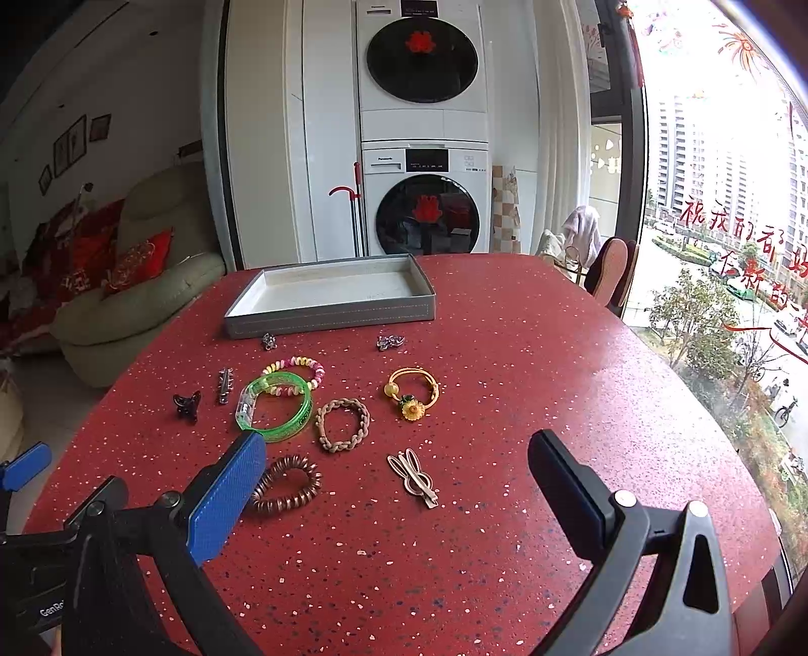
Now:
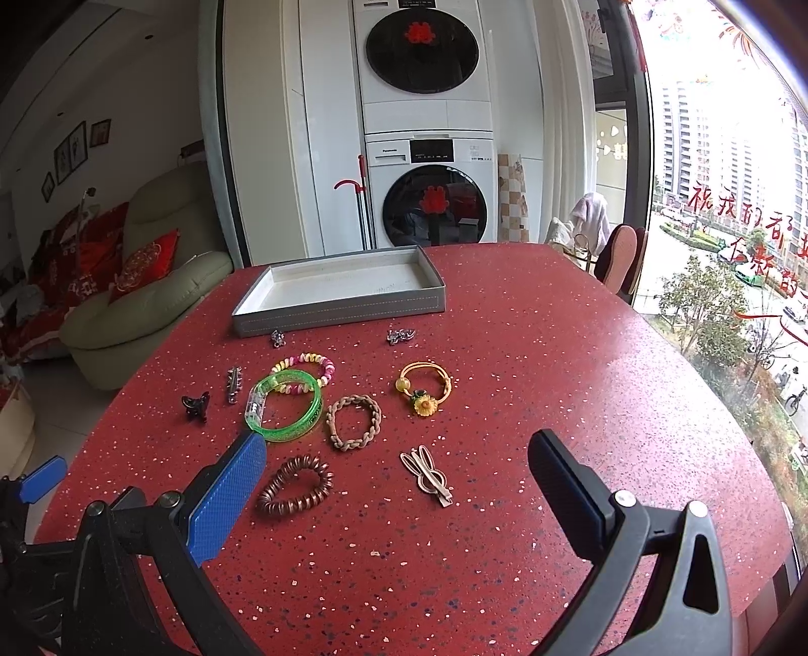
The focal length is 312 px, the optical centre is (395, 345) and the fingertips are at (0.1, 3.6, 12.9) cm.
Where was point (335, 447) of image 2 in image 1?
[324, 449]
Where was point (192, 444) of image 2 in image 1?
[182, 442]
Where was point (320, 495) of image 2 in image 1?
[309, 495]
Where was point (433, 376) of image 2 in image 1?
[421, 381]
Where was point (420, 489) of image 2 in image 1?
[406, 491]
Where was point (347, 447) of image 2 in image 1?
[336, 449]
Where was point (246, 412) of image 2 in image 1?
[237, 412]
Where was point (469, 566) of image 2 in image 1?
[454, 567]
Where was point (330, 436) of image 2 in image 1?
[319, 437]
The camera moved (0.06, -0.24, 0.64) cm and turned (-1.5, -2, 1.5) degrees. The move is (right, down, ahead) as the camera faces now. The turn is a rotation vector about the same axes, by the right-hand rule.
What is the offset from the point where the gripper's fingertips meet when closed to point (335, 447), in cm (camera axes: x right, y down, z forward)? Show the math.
In image 1: (324, 449)
Lens distortion: small
With the camera's turn undone = (324, 449) rotated by (1.5, 2, -1.5) degrees = (338, 441)
Shift in y = 441 - 447 = -6 px, too small to triangulate
Depth ≈ 23.9 cm
Right of the camera ≈ -4.9 cm
Down from the camera ≈ 8.3 cm
From the fingertips = (right, down, depth) - fingertips = (-4.9, 8.3, 23.9) - (0.1, 3.6, 12.9) = (-5.0, 4.7, 11.0) cm
Would closing now pinch that exact spot? no
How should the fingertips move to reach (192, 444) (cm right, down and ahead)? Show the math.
In image 1: (182, 442)
Lens distortion: too large to triangulate
Depth ≈ 24.3 cm
Right of the camera ≈ -19.6 cm
Down from the camera ≈ 9.6 cm
From the fingertips = (right, down, depth) - fingertips = (-19.6, 9.6, 24.3) - (0.1, 3.6, 12.9) = (-19.7, 6.0, 11.4) cm
Would closing now pinch that exact spot? no
